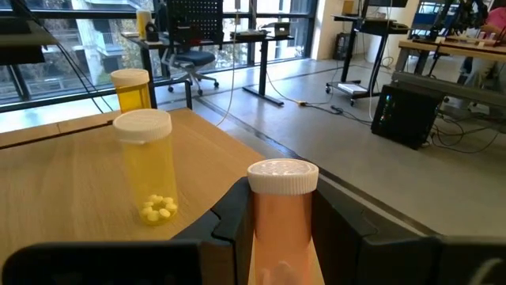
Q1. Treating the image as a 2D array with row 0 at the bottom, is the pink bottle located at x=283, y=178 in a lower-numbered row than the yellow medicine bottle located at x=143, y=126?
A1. yes

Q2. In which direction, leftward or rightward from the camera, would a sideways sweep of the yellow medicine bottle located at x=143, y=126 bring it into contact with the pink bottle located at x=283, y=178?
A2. rightward

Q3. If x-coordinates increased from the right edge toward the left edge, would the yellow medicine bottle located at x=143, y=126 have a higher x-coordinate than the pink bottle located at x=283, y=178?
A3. yes

